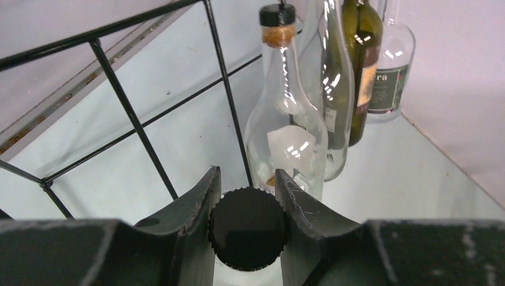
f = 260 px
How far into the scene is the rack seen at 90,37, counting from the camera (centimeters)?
Somewhere near 13.6 cm.
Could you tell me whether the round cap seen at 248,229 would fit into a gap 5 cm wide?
Yes
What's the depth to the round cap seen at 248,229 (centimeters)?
9.4 cm, roughly.
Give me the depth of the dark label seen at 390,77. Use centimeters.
Roughly 38.6 cm.
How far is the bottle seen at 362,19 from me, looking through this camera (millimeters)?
Maybe 309 mm.
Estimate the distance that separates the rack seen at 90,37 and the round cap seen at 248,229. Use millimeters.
roughly 131 mm
